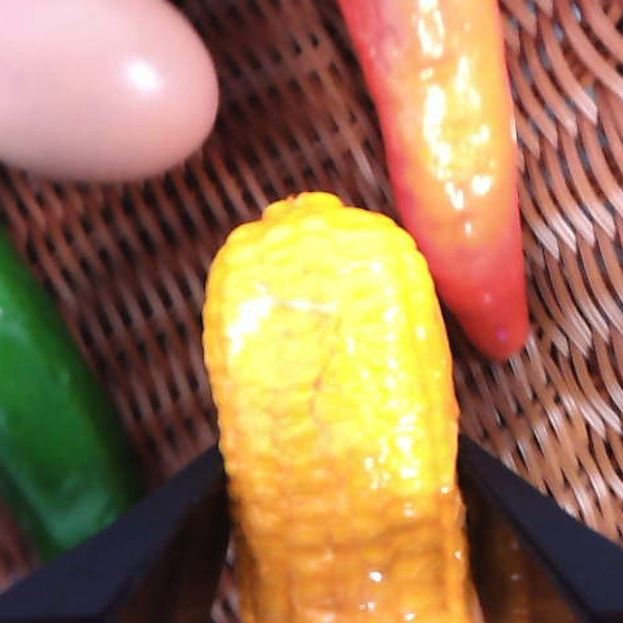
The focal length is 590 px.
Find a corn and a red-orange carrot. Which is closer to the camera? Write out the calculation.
Corn: at (329, 417), depth ≈ 8.8 cm
Red-orange carrot: at (447, 156), depth ≈ 11.8 cm
Depths: 8.8 < 11.8
Closer: corn
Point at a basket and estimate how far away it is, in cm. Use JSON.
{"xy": [609, 326], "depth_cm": 13.0}
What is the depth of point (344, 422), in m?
0.088
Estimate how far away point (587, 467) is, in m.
0.145
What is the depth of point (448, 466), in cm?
9.4
